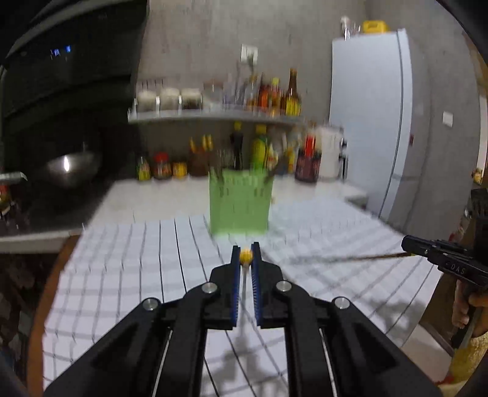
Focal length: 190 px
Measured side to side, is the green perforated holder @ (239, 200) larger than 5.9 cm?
Yes
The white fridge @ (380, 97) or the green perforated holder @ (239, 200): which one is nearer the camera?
The green perforated holder
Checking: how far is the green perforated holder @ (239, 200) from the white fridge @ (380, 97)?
90.3 cm
